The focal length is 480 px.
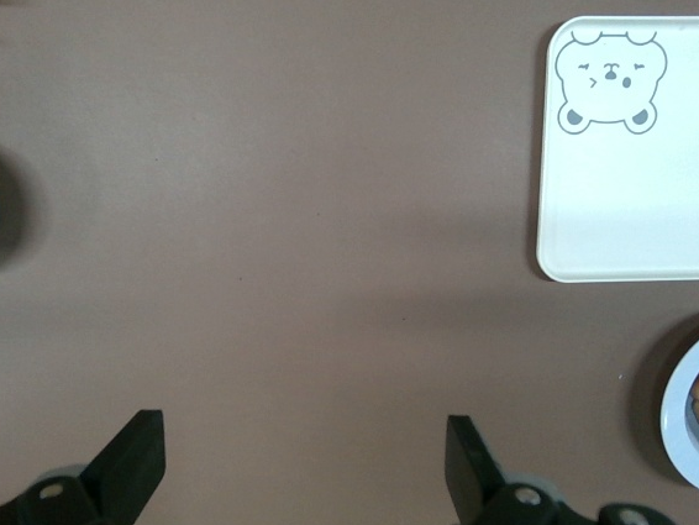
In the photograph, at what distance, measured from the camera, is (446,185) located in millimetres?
500

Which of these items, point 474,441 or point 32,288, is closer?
point 474,441

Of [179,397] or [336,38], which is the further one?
[179,397]

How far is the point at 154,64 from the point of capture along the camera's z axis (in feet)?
1.52

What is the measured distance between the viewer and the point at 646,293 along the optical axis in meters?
0.53

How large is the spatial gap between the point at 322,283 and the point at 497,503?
40.7 cm

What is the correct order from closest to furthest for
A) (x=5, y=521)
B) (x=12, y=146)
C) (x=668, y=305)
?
(x=5, y=521) < (x=12, y=146) < (x=668, y=305)

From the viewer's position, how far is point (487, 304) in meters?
0.52

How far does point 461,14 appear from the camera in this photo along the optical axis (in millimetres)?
474

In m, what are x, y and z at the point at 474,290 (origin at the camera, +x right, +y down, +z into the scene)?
(0.135, 0.030, 0.519)

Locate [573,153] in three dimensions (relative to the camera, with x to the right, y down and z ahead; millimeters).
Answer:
(232, -113, 500)

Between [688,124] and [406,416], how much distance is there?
1.409 feet

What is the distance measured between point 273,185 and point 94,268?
0.21 metres

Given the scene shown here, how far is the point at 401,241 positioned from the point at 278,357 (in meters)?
0.18

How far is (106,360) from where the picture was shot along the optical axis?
507 millimetres

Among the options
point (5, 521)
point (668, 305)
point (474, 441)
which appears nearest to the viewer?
point (5, 521)

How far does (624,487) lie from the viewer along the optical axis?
0.57m

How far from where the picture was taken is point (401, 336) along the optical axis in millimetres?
523

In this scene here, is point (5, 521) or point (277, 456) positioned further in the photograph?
point (277, 456)

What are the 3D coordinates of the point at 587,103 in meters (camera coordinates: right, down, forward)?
(0.243, -0.163, 0.493)

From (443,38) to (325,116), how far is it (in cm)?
14.1

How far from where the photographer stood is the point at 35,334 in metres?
0.50

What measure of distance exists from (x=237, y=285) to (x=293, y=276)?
0.06 metres
